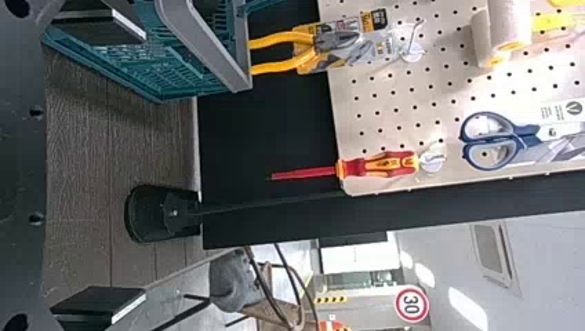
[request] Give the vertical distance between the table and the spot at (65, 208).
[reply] Its height is 0 inches.
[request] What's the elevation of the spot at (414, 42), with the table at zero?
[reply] Its height is 16 inches.
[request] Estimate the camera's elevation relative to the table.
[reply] It's 11 inches up.
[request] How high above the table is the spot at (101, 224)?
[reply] It's 0 inches up.
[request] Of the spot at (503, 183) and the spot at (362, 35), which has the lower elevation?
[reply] It's the spot at (362, 35).
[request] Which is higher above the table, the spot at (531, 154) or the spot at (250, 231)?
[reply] It's the spot at (531, 154).
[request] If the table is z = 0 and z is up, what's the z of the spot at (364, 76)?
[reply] Its height is 13 inches.
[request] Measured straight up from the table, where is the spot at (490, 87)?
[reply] Its height is 20 inches.
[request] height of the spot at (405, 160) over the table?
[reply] It's 14 inches up.
